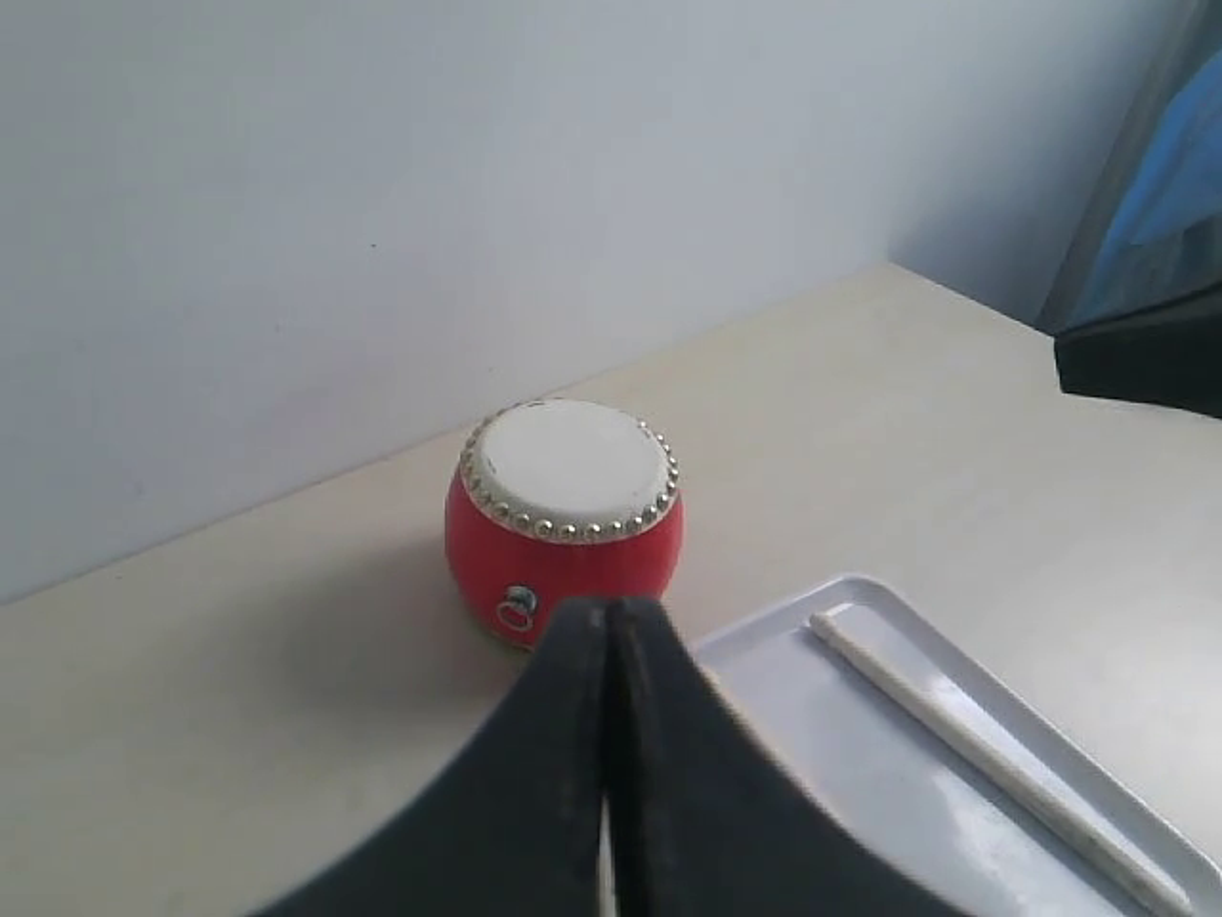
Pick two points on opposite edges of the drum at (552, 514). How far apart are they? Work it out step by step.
True span ≈ 14.1 cm
Edge pixels: (447, 555), (677, 466)
Apparent span = sqrt((677 - 447)^2 + (555 - 466)^2) = 247 px
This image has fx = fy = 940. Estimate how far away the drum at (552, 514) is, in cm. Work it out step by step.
Depth = focal length * true span / apparent span = 940 * 14.1 / 247 = 53.7 cm
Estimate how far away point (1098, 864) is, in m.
0.478
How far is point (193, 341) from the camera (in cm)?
53.0
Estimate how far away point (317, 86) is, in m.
0.502
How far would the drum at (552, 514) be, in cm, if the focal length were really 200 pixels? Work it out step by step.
Depth = focal length * true span / apparent span = 200 * 14.1 / 247 = 11.4 cm
